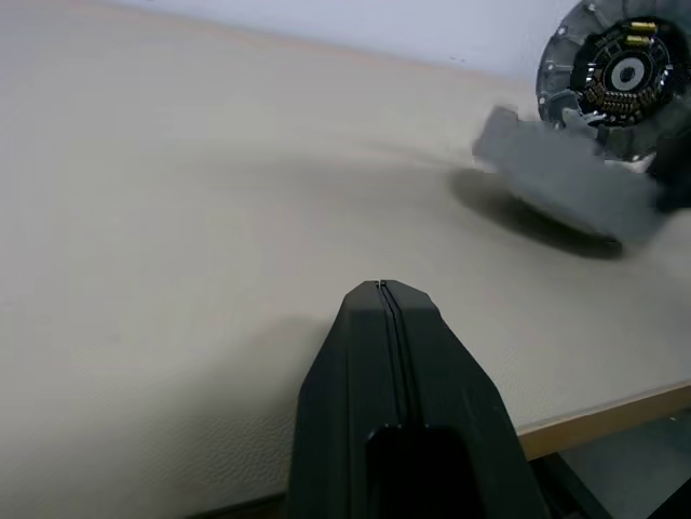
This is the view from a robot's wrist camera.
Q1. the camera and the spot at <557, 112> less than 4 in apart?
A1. no

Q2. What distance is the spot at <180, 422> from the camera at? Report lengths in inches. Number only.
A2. 3.6

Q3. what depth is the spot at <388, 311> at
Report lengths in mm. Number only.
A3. 74

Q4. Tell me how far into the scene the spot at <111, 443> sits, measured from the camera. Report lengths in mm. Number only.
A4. 86

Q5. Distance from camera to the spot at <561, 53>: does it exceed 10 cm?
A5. yes

